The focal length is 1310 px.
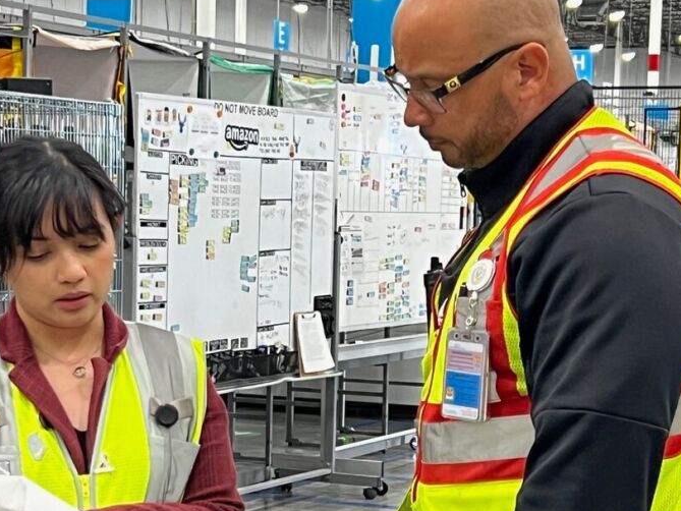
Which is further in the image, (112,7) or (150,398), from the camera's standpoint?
(112,7)

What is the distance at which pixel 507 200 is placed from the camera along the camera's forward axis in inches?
66.8

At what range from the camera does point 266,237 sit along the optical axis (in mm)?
7106

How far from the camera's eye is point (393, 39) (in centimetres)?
172

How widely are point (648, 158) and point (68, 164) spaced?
0.90 meters

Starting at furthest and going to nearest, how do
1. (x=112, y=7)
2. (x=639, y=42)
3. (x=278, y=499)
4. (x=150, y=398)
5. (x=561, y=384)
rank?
1. (x=639, y=42)
2. (x=112, y=7)
3. (x=278, y=499)
4. (x=150, y=398)
5. (x=561, y=384)

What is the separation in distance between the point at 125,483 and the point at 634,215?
0.85 metres

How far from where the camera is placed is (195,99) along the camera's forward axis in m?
6.49

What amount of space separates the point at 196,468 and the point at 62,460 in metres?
0.23

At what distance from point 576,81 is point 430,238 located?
714 cm

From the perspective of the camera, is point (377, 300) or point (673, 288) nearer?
point (673, 288)

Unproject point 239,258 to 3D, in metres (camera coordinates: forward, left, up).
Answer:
(6.88, 0.53, -0.01)

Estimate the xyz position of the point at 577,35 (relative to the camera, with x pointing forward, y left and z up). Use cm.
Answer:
(3985, -722, 671)

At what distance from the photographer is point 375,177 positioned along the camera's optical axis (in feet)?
26.8

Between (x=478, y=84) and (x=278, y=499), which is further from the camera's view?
(x=278, y=499)

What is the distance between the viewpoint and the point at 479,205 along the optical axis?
175cm

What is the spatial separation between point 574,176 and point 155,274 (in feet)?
16.1

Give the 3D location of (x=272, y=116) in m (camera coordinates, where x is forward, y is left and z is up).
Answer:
(7.06, 0.37, 0.75)

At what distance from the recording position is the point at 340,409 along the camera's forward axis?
9.26 metres

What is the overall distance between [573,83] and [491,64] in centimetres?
13

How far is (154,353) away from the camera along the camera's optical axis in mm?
1989

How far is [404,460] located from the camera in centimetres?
887

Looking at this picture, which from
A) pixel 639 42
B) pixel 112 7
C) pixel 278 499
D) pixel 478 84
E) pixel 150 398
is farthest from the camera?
pixel 639 42
